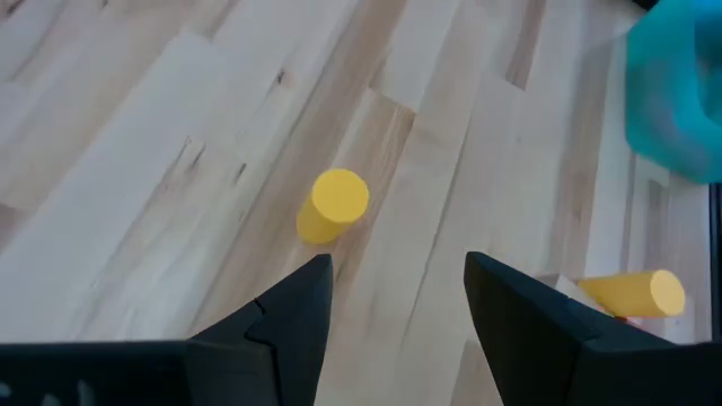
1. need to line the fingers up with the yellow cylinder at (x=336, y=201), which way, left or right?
In the photo, the yellow cylinder at (x=336, y=201) is found to the left of the gripper.
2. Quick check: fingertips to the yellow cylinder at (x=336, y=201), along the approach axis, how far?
Along the tool axis, the yellow cylinder at (x=336, y=201) sits beyond the tool tip by 0.076 m.
